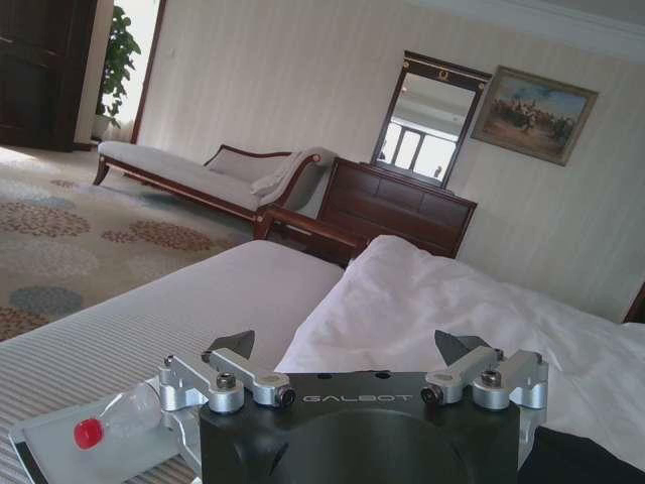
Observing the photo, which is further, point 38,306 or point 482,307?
point 38,306

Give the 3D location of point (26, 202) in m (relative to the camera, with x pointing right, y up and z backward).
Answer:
(-1.877, 0.282, -2.480)

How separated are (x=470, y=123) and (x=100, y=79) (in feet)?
13.045

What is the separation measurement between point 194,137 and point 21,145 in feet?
5.321

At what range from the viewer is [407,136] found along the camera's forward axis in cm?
345.2

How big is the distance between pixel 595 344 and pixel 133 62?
548.0 centimetres

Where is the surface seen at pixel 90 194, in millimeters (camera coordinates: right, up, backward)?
(-1804, 406, -3035)

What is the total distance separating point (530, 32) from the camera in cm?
317.1

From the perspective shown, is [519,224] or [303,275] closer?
[303,275]

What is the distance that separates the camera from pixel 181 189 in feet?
10.398

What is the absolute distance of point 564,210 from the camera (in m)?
3.323

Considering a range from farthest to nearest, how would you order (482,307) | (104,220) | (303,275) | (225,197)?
(225,197), (104,220), (303,275), (482,307)

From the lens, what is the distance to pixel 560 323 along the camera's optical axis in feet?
3.840

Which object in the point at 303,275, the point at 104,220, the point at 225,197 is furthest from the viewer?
the point at 225,197

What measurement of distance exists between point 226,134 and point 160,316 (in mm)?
3252

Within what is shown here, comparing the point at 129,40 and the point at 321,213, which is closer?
the point at 321,213

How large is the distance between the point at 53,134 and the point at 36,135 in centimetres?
16.0

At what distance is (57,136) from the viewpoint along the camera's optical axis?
4.018m

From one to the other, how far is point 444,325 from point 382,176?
2432 millimetres

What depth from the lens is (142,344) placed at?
733mm

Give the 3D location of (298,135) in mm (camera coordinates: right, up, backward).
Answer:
(-239, 1028, -3673)

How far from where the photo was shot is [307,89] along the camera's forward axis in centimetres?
359.0

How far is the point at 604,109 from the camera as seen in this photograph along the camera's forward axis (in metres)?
3.152
